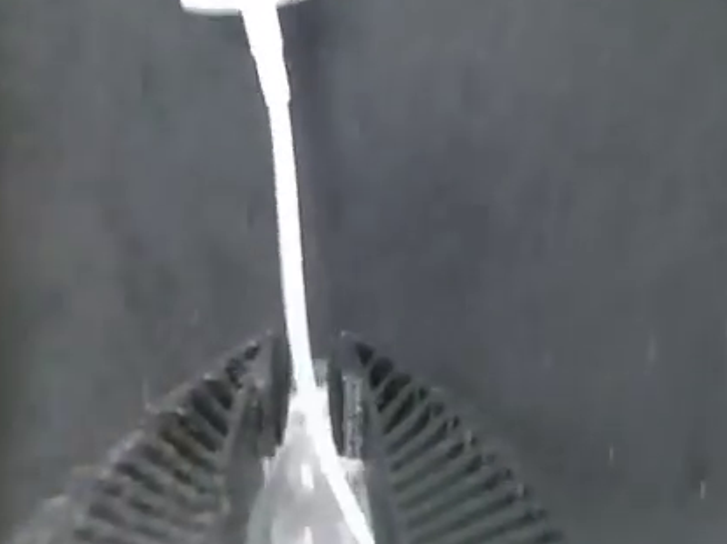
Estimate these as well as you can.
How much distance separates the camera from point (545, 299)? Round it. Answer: Somewhere near 16 cm.
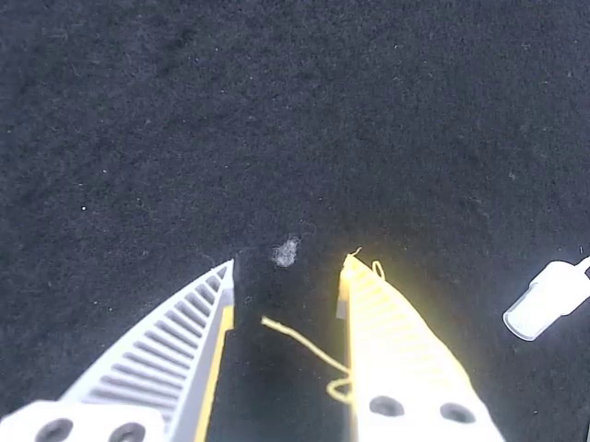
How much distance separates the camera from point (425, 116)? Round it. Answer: Somewhere near 20 cm.
